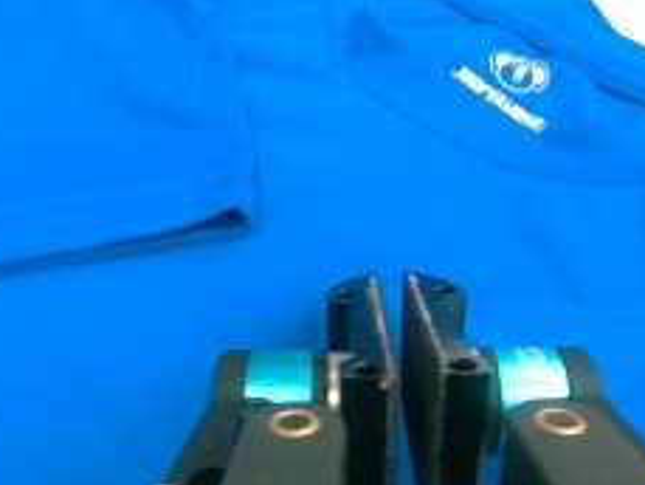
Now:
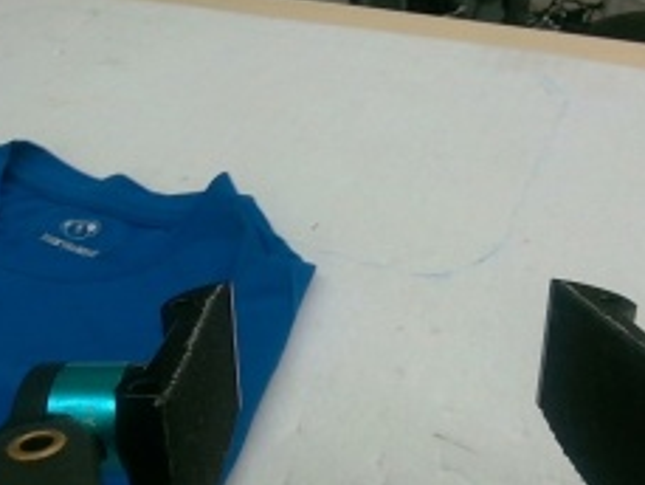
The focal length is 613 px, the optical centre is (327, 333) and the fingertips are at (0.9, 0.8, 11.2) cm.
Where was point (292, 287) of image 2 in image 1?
out of view
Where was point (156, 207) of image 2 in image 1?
[639, 65]
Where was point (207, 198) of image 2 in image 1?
out of view
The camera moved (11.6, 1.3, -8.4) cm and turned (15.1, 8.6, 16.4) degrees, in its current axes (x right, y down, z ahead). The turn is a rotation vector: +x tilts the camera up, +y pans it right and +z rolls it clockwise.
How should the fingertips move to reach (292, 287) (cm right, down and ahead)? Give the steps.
Same point in image 1: out of view, so can't triangulate
Estimated depth ≈ 22.7 cm
Right of the camera = (x - centre x) · depth / focal length = (292 - 327) · 22.7 / 613 = -1.3 cm
Down from the camera = (y - centre y) · depth / focal length = (287 - 333) · 22.7 / 613 = -1.7 cm
Offset = (right, down, depth) - fingertips = (-1.3, -1.7, 22.7) - (0.9, 0.8, 11.2) = (-2.2, -2.5, 11.5) cm
Between the fingers? no
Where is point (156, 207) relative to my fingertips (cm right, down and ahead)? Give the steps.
Same point in image 1: (639, 65)
Lens distortion: small
With the camera's turn undone = (639, 65) rotated by (-15.1, -8.6, -16.4) degrees = (457, 195)
Disparity in x = 457 - 156 = 301 px
Pixels from centre = 457 - 327 = 130 px
Depth = (focal length · move right - pixels from centre · move ahead) / disparity = (613 · 11.6 - 130 · (-8.4)) / 301 = (7110.8 - (-1092)) / 301 = 8202.8 / 301 = 27.3 cm
Right of the camera = (x - centre x) · depth / focal length = (156 - 327) · 27.3 / 613 = -7.6 cm
Down from the camera = (y - centre y) · depth / focal length = (207 - 333) · 27.3 / 613 = -5.6 cm
Offset = (right, down, depth) - fingertips = (-7.6, -5.6, 27.3) - (0.9, 0.8, 11.2) = (-8.5, -6.4, 16.1) cm
Between the fingers? no
